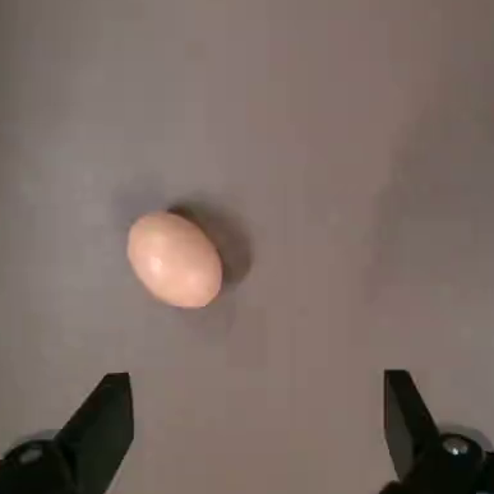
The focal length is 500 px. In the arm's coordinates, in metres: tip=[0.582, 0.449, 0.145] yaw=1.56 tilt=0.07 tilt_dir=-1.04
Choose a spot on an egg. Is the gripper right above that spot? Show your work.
Egg: at (175, 261)
Spot straight below the gripper: (288, 263)
Error right in the picture ≈ -0.056 m
Error up in the picture ≈ 0.011 m
Picture right, in the arm's axes = (cos(yaw), sin(yaw)) = (cos(1.56), sin(1.56)) = (0.011, 1.000)
Picture up, in the arm's axes = (-sin(yaw), cos(yaw)) = (-1.000, 0.011)
Move = error right * picture right + error up * picture up = -0.056 * (0.011, 1.000) + 0.011 * (-1.000, 0.011) = (-0.012, -0.056) m
Goal = tip + move = (0.582, 0.449) + (-0.012, -0.056) = (0.570, 0.393) m
Length of the move = sqrt((-0.012)^2 + (-0.056)^2) = 0.057 m
Lined up (within 0.02 m)? 0.057 >= 0.02, so no
